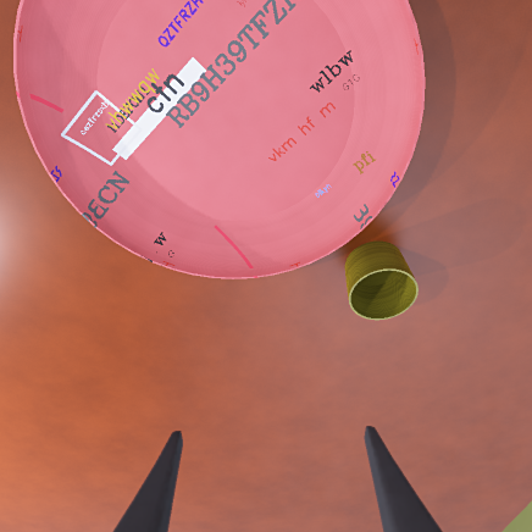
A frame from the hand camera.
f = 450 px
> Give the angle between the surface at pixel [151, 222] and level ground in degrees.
26
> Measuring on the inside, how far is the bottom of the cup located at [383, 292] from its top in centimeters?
4
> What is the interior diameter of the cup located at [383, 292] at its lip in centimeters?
5
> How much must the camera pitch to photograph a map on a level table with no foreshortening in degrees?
39
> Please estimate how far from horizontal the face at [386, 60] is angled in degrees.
28
